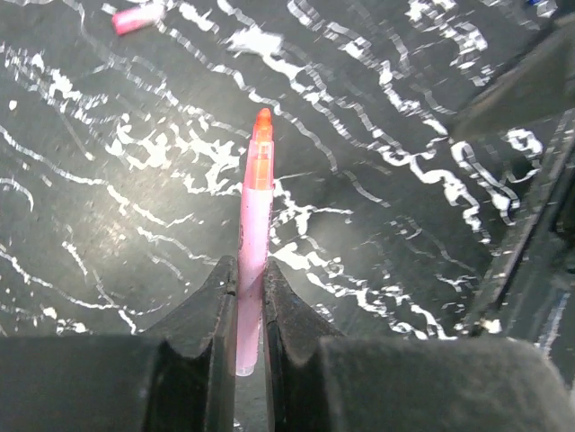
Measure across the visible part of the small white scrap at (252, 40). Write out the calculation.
Physical size ≈ 4.5 cm
Opposite edges: (230, 37), (282, 45)
Size in the image = sqrt((282 - 230)^2 + (45 - 37)^2) = 53 px
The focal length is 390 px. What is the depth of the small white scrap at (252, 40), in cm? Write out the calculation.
Distance = focal length * physical size / size in the image = 390 * 4.5 / 53 = 33.1 cm
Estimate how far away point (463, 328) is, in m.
0.366
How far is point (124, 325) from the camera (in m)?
0.278
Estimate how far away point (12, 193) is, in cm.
26.4
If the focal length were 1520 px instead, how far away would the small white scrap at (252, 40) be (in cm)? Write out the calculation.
Distance = focal length * physical size / size in the image = 1520 * 4.5 / 53 = 129.1 cm
